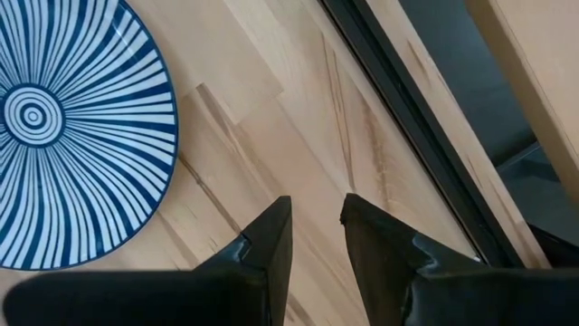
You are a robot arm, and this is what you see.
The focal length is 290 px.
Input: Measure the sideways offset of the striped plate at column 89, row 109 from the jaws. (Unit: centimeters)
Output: left by 15.2
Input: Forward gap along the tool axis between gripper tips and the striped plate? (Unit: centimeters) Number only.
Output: 11.0
